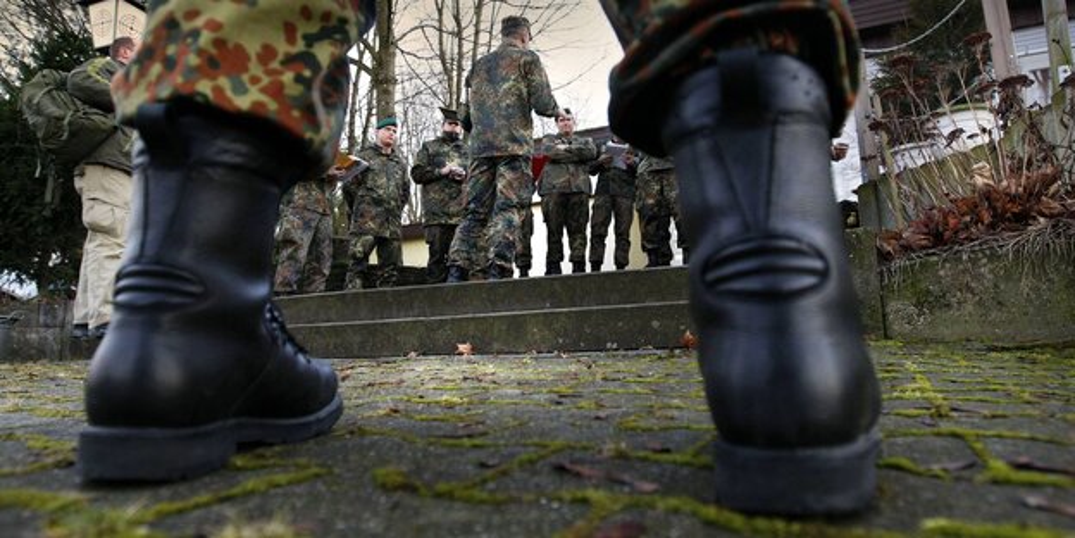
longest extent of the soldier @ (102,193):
1.72 meters
